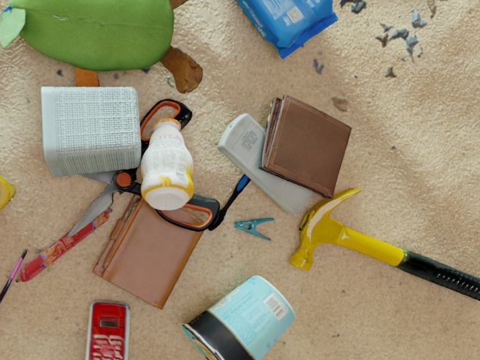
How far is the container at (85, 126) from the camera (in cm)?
74.2
